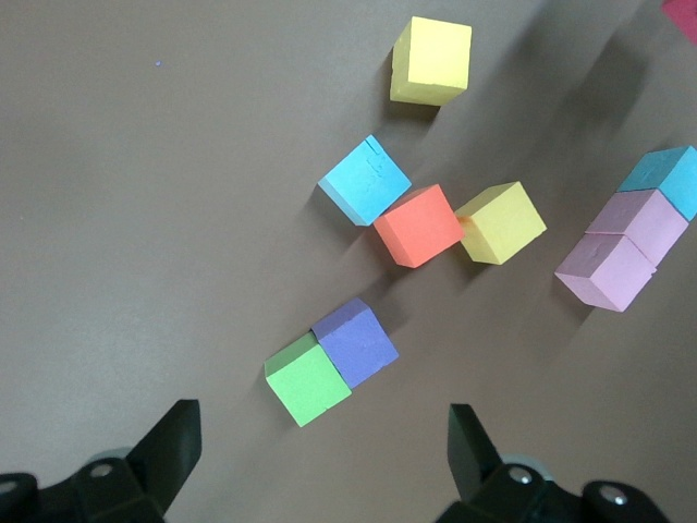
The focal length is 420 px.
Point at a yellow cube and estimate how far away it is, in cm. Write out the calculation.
Location: (501, 222)
Endpoints: (462, 246), (531, 202)
Size in pixels = √((531 - 462)² + (246 - 202)²) = 82 px
Physical size ≈ 8.4 cm
Distance = focal length × physical size / size in pixels = 420 × 8.4 / 82 = 43.0 cm
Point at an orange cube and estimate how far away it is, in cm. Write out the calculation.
Location: (419, 224)
Endpoints: (385, 247), (451, 208)
Size in pixels = √((451 - 385)² + (247 - 208)²) = 77 px
Physical size ≈ 8.0 cm
Distance = focal length × physical size / size in pixels = 420 × 8.0 / 77 = 43.6 cm
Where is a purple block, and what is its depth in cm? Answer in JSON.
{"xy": [356, 342], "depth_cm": 40.4}
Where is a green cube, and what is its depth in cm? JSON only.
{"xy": [307, 379], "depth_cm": 39.9}
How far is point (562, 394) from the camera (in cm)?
52.2
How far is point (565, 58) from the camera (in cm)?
48.5
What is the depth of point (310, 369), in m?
0.399
